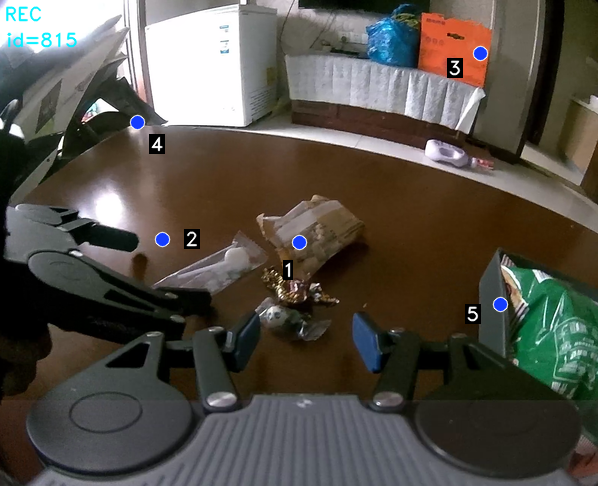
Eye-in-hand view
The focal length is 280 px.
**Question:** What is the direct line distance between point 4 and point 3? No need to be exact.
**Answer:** 177 cm

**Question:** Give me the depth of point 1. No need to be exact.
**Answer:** 20 cm

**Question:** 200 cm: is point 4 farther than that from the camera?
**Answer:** no

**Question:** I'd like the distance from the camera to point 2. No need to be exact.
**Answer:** 25 cm

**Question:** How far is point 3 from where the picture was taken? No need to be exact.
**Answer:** 100 cm

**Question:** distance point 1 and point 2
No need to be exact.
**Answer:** 14 cm

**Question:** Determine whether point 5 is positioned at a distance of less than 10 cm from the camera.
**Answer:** no

